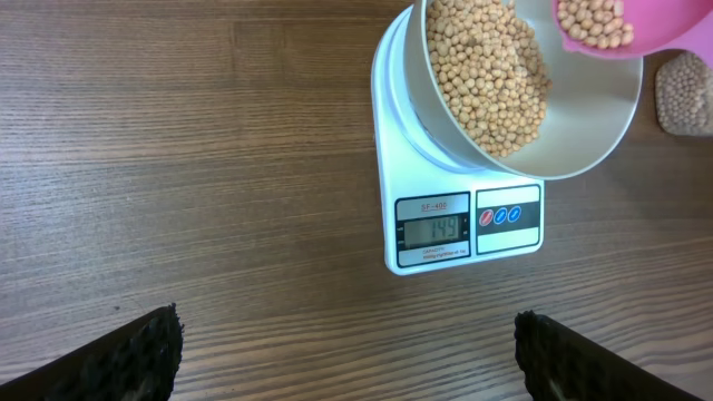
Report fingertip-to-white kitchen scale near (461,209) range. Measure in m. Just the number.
0.217
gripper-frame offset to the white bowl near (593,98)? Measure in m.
0.174 to the right, 0.024 up, 0.199 forward
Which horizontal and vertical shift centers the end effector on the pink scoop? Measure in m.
0.158 to the right, 0.074 up
